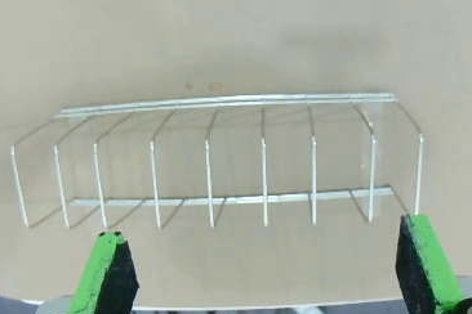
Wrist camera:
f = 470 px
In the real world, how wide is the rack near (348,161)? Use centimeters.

11.1 cm.

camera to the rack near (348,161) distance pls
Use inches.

16.2 in.

